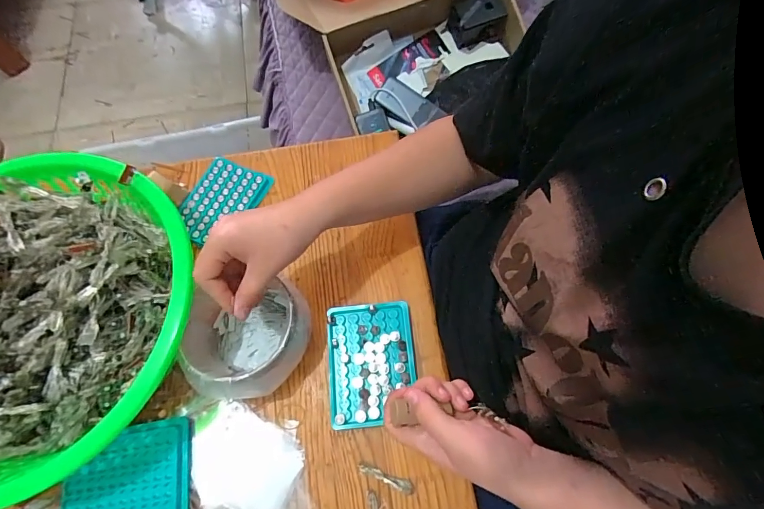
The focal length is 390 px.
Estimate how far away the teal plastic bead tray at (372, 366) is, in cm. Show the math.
Edge pixels: (372, 304), (372, 427)
True size ≈ 14.0 cm
Size in the image = 427 - 304 = 123 px
Distance = focal length * true size / size in the image = 390 * 14.0 / 123 = 44.4 cm
